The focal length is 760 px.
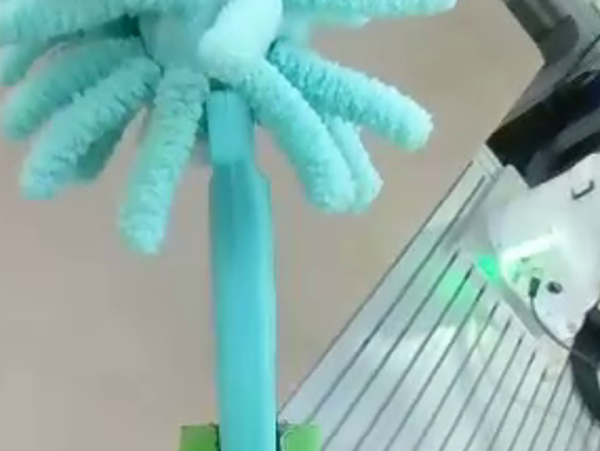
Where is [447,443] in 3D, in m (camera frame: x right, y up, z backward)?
(0.169, -0.242, -0.825)

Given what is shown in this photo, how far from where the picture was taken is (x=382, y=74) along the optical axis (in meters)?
0.792

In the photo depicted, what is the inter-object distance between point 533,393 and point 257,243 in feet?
3.026

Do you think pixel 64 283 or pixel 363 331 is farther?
pixel 363 331

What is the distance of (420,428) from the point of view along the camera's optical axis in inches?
31.87

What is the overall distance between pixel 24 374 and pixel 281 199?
266 mm

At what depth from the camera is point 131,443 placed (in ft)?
1.480

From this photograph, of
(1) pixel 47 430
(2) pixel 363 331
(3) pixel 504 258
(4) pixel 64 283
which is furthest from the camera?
(3) pixel 504 258

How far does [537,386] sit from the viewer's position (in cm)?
97.0

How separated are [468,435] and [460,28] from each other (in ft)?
1.656

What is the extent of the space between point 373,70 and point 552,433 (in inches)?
20.92

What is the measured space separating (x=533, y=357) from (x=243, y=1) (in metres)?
0.965

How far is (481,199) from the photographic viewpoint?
1.062 metres

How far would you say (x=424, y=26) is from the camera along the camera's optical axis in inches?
35.28

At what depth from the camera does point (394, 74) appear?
2.647 feet

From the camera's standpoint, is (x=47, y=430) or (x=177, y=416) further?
(x=177, y=416)

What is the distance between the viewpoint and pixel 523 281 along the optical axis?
0.991 meters

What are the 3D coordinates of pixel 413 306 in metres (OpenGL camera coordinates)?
(0.134, -0.094, -0.885)

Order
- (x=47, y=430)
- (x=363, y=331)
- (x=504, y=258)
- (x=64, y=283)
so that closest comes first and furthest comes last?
(x=47, y=430) < (x=64, y=283) < (x=363, y=331) < (x=504, y=258)

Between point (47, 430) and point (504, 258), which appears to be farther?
point (504, 258)

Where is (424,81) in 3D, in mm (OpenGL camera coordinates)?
(140, 162, -839)

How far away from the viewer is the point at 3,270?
44.6 cm

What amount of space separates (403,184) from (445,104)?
162mm
